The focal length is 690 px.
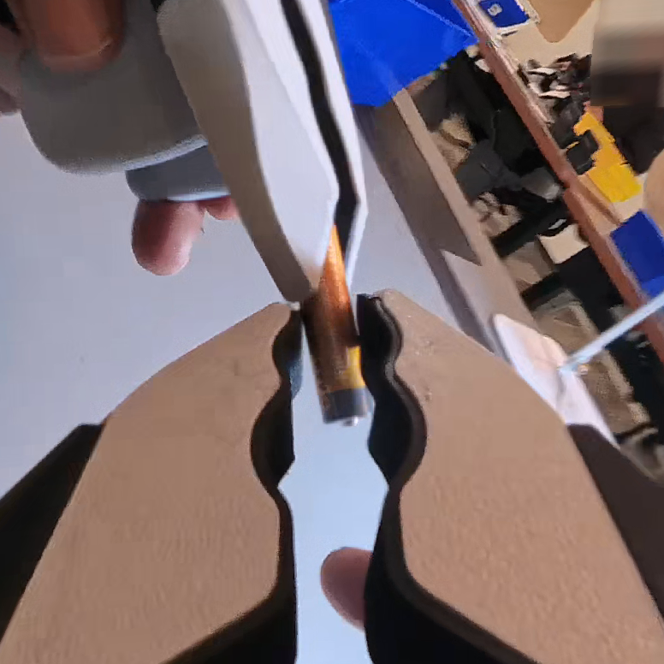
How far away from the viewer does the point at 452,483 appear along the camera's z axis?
0.08 metres

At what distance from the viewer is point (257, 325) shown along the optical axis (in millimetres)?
116

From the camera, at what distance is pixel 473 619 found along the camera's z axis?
6.7 centimetres

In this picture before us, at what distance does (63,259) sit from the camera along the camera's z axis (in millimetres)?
229

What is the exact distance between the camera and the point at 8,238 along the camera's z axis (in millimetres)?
215

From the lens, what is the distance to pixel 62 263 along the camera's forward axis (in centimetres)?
22.7
